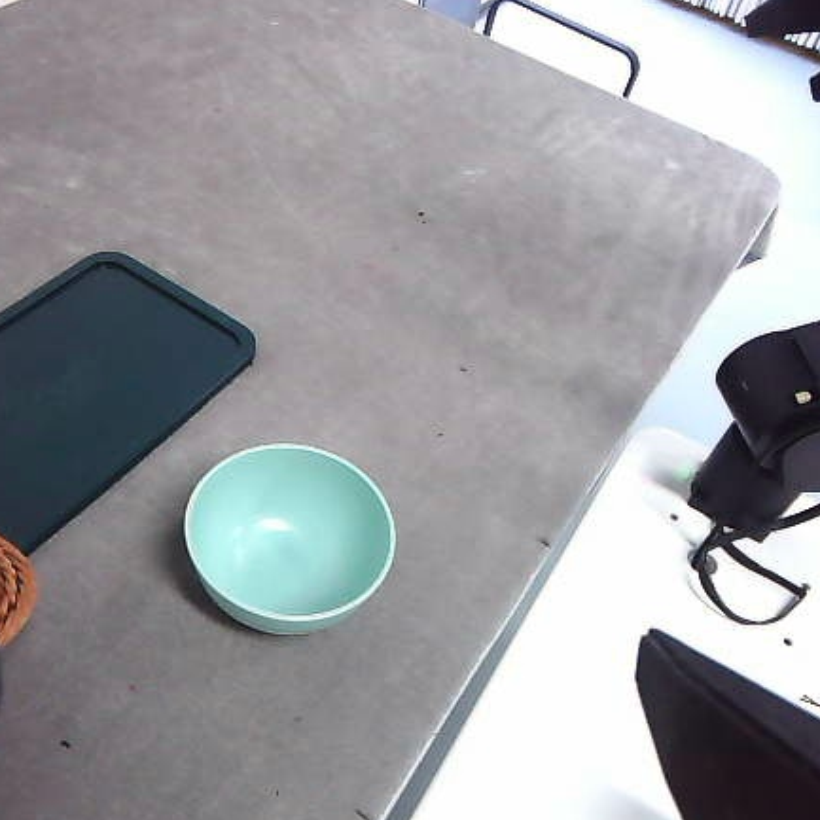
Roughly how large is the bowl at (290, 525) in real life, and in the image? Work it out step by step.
Actual size ≈ 11.9 cm
Edges: (196, 568), (386, 504)
Size in the image = √((386 − 196)² + (568 − 504)²) = 200 px
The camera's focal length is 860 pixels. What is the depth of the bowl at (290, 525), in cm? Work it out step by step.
Distance = focal length × actual size ÷ size in the image = 860 × 11.9 ÷ 200 = 51.2 cm
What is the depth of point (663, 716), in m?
0.114
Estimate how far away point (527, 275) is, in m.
0.756
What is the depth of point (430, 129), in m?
0.885
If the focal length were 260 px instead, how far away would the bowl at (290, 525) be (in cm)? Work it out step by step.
Distance = focal length × actual size ÷ size in the image = 260 × 11.9 ÷ 200 = 15.5 cm
